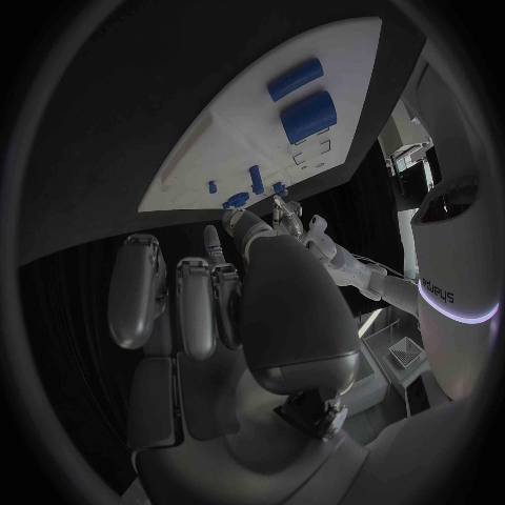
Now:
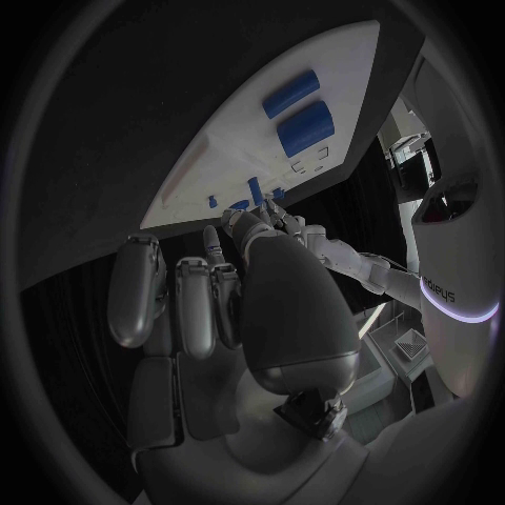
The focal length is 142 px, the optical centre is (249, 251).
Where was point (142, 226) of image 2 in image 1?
[140, 209]
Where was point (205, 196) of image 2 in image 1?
[205, 180]
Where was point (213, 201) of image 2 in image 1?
[212, 186]
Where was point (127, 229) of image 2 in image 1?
[126, 213]
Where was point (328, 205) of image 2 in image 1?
[328, 208]
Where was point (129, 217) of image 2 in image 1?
[128, 197]
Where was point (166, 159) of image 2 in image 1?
[169, 136]
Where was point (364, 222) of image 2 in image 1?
[363, 227]
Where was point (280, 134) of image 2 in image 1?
[283, 120]
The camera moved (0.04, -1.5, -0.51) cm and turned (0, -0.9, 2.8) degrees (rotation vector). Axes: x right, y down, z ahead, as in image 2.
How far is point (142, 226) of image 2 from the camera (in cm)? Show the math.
Same point in image 1: (140, 209)
Lens distortion: too large to triangulate
Estimated depth ≈ 22.2 cm
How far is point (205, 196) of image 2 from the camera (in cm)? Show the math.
Same point in image 1: (205, 180)
Lens distortion: too large to triangulate
Estimated depth ≈ 20.8 cm
